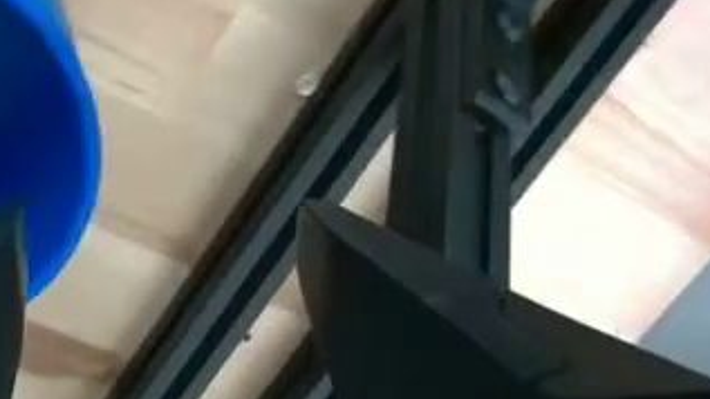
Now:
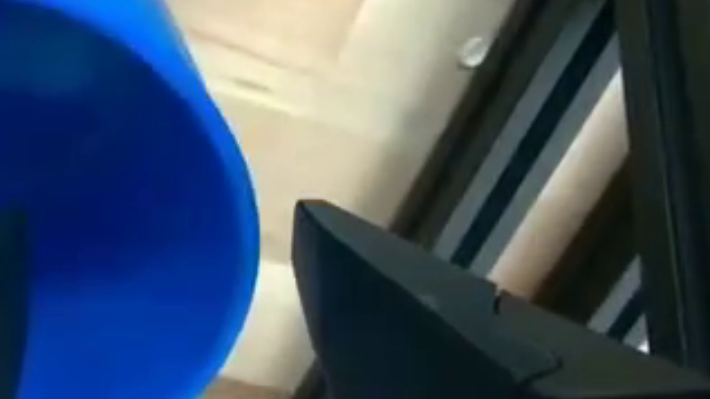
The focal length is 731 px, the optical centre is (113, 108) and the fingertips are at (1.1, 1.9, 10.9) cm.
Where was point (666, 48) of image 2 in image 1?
[426, 95]
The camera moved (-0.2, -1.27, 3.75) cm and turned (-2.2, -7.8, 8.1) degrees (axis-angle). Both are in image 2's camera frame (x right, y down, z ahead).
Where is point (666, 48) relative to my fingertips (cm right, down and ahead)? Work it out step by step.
Match in image 1: (426, 95)
Lens distortion: small
With the camera's turn undone = (426, 95) rotated by (2.2, 7.8, -8.1) degrees = (545, 10)
Shift in x = 545 − 666 = -121 px
Pixels from centre = 545 − 113 = 432 px
Depth = (focal length × move right − pixels from centre × move ahead) ÷ shift = (731 × (-0.2) − 432 × 3.75) ÷ (-121) = (-146.2 − 1620) ÷ (-121) = -1766.2 ÷ (-121) = 14.6 cm
Right of the camera ≈ 11.2 cm
Down from the camera ≈ -1.2 cm
From the fingertips = (right, down, depth) − fingertips = (11.2, -1.2, 14.6) − (1.1, 1.9, 10.9) = (10.1, -3.1, 3.7) cm
If I closed now, would that point be between the fingertips? no
